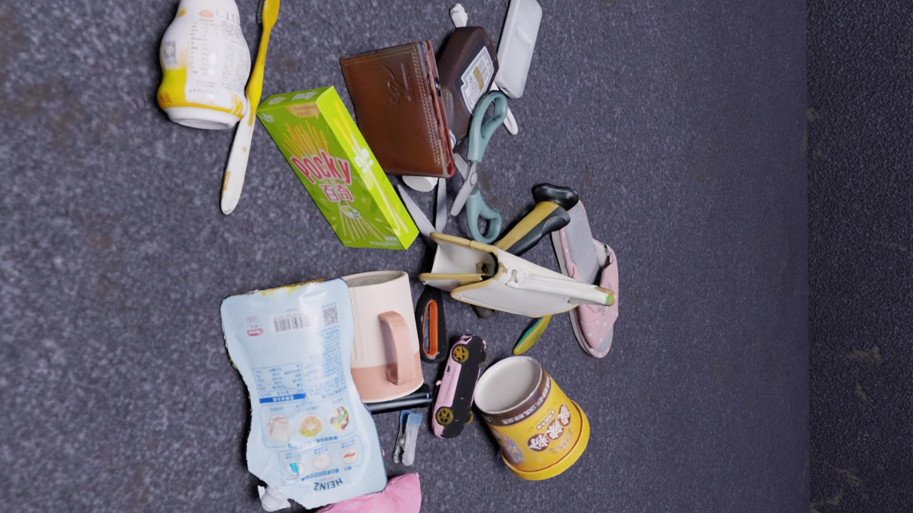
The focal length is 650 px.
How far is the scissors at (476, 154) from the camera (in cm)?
75.3
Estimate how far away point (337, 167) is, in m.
0.557
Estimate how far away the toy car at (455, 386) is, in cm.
74.9
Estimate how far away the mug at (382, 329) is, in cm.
59.9
